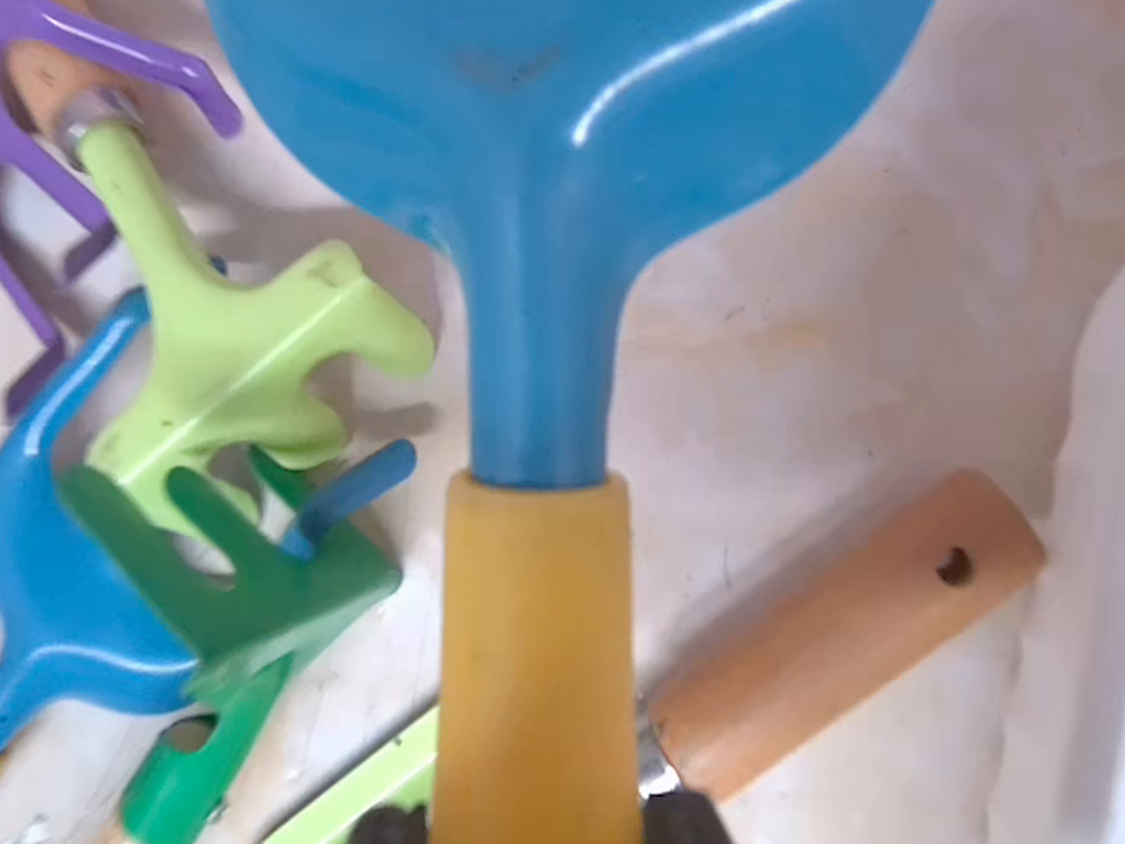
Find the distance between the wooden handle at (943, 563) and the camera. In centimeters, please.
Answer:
17.5 cm.
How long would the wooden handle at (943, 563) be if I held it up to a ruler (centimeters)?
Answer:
7.9 cm.
